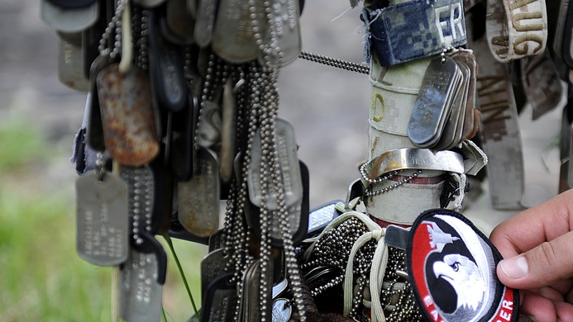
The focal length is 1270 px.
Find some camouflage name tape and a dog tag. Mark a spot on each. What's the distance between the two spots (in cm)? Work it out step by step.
Camouflage name tape: at (417, 28), depth ≈ 69.0 cm
Dog tag: at (127, 116), depth ≈ 61.1 cm
Gap across the image ≈ 15.3 cm
Depth gap = 69.0 - 61.1 = 7.9 cm
Straight-line distance = sqrt(gap across the image^2 + depth gap^2) = sqrt(15.3^2 + 7.9^2) = 17.2 cm
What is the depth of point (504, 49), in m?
0.74
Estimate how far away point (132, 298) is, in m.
0.63
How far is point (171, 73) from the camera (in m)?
0.61
